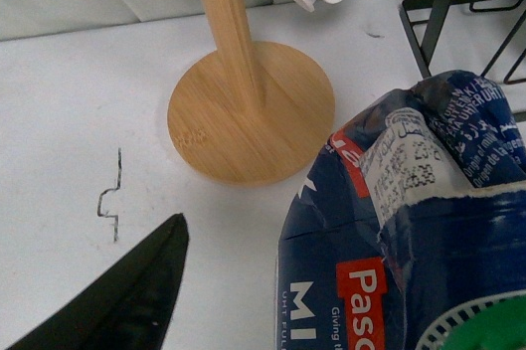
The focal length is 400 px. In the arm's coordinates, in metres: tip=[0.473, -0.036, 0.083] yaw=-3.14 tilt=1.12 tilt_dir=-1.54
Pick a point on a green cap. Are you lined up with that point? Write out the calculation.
Green cap: at (511, 337)
Where the gripper would land if lowered straight down: (325, 251)
Gap right in the image: about 0.019 m
Gap up in the image: about -0.033 m
Image right, in the arm's axes = (cos(yaw), sin(yaw)) = (cos(-3.14), sin(-3.14)) = (-1.000, -0.002)
Image up, in the arm's axes = (-sin(yaw), cos(yaw)) = (0.002, -1.000)
Move = gap right * image right + gap up * image up = 0.019 * (-1.000, -0.002) + (-0.033) * (0.002, -1.000) = (-0.019, 0.033) m
Goal = tip + move = (0.473, -0.036) + (-0.019, 0.033) = (0.454, -0.003) m
Length of the move = sqrt((-0.019)^2 + 0.033^2) = 0.038 m
Lined up (within 0.02 m)? 0.038 >= 0.02, so no
